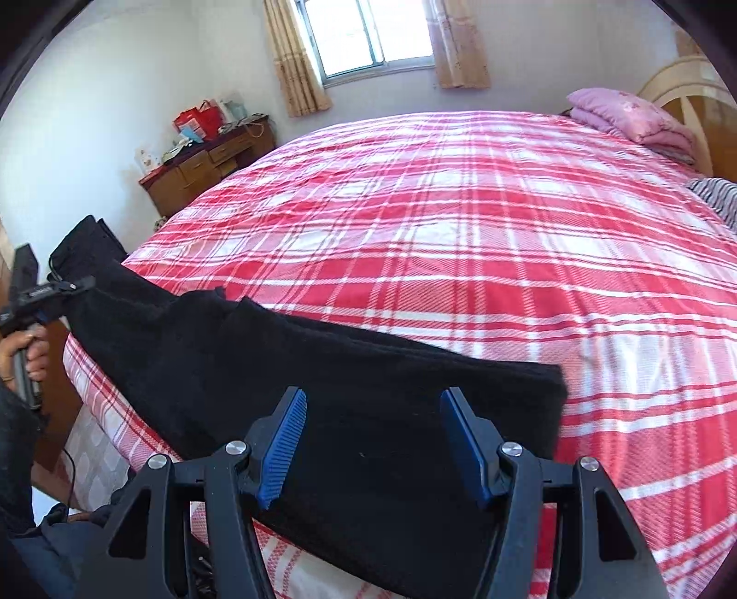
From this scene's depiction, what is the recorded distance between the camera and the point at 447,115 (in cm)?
95.4

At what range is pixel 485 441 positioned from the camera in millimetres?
75

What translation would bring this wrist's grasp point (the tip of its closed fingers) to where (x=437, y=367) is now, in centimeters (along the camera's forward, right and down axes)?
(2.8, 3.7, -0.8)

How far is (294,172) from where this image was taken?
2.137 feet

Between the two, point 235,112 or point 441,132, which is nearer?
point 441,132

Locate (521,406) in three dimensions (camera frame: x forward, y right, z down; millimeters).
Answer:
(131, 81, 48)

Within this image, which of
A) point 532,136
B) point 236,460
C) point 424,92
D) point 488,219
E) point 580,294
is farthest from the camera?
point 424,92

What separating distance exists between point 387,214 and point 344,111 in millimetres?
2193

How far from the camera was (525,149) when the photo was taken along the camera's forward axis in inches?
19.32

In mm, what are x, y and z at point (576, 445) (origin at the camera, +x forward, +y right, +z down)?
(117, 116, 73)

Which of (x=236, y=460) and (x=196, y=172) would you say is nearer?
(x=236, y=460)

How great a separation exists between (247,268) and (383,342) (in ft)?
0.80

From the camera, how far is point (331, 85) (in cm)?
173.4

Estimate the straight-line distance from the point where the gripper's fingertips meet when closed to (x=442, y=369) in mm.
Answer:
48

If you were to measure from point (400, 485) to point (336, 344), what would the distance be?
4.21 inches

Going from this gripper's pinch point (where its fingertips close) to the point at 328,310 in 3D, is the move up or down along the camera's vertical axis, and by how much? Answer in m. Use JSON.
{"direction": "up", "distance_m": 0.042}

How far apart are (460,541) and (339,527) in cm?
6.1

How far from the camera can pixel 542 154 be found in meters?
0.46

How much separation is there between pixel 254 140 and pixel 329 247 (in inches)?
97.81

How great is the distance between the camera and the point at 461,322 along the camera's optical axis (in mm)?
208

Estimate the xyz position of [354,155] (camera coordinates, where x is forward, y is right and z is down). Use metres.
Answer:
(0.636, -0.042, -0.410)

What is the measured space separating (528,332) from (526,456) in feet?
0.45

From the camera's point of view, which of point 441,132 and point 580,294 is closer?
point 580,294

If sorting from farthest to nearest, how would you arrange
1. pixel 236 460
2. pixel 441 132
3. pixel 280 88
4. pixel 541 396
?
pixel 280 88
pixel 441 132
pixel 541 396
pixel 236 460

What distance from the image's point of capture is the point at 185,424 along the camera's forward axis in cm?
17.5

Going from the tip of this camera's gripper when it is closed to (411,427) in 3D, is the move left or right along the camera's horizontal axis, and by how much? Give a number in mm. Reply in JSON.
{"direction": "right", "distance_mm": 21}

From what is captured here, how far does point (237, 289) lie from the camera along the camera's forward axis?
12.67 inches
